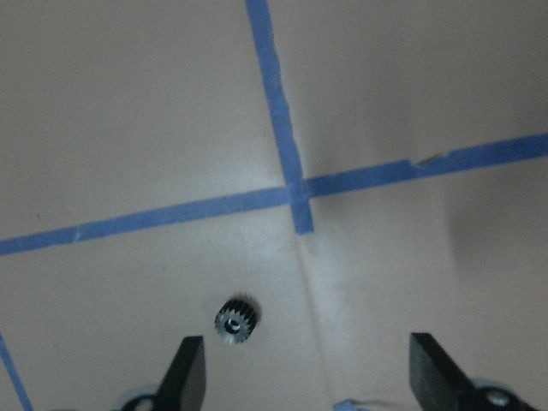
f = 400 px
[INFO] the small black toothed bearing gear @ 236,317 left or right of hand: left
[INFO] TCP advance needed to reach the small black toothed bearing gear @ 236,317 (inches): 2
